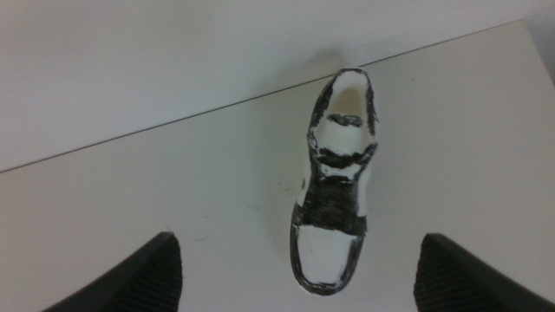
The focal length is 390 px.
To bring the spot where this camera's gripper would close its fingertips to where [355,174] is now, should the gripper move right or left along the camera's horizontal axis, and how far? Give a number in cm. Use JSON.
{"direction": "right", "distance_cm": 4.7}

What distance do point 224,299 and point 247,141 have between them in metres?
0.136

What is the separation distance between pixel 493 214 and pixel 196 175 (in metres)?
0.249

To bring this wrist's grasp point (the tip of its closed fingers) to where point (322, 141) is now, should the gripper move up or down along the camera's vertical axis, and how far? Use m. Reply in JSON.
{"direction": "up", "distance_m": 0.040}

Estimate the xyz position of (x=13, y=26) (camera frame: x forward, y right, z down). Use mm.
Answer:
(204, -137, -67)

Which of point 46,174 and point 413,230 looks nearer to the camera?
point 413,230

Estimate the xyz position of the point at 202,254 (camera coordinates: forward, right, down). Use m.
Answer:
(0.338, -0.064, 0.086)

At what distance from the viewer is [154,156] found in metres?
0.365

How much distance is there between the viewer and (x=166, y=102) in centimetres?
33.2

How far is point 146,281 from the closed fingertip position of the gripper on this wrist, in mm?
46

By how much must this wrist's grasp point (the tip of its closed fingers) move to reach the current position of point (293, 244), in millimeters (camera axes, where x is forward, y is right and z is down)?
(183, 6, 38)

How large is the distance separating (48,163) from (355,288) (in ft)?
0.999

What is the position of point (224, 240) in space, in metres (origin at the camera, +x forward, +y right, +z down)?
(0.338, -0.046, 0.074)

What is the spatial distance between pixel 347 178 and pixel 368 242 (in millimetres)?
81

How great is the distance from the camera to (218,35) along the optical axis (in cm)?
25.9

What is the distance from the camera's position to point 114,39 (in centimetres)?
23.6

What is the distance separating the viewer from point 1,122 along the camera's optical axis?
290 millimetres

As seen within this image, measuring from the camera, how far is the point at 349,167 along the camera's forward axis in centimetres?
26.3

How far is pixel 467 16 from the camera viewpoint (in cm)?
32.3

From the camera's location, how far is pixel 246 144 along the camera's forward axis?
0.355 meters

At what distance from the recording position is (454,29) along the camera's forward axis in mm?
338

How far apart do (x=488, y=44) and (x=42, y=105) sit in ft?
1.194

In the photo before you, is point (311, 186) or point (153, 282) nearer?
point (153, 282)

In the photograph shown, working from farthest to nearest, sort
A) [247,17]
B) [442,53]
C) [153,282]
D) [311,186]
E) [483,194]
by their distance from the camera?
[442,53], [483,194], [311,186], [247,17], [153,282]

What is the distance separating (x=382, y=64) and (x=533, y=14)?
140 millimetres

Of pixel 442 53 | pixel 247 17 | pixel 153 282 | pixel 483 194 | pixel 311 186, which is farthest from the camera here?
pixel 442 53

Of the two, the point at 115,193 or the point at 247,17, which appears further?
the point at 115,193
